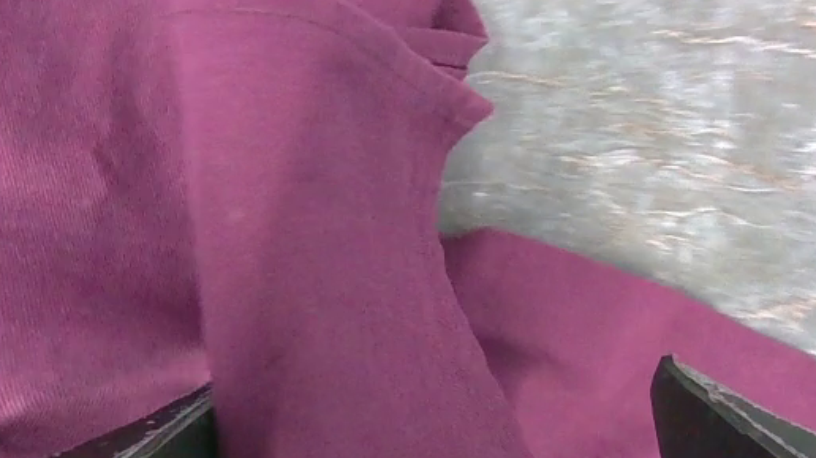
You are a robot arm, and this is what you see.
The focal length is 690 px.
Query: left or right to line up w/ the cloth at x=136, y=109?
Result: left
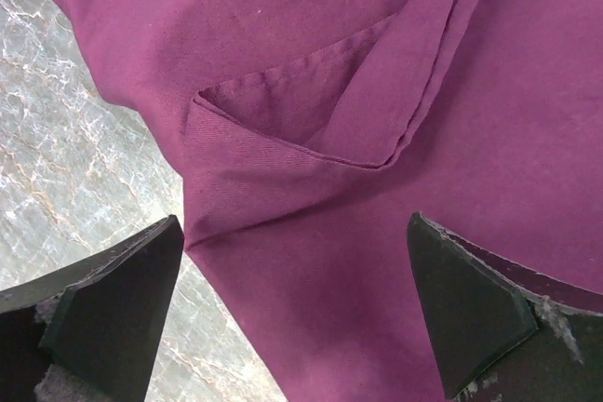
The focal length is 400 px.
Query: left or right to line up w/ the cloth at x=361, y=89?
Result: right
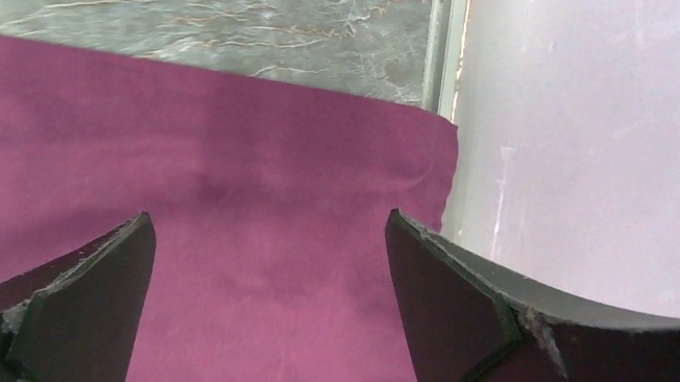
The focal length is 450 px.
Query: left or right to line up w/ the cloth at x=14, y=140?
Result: left
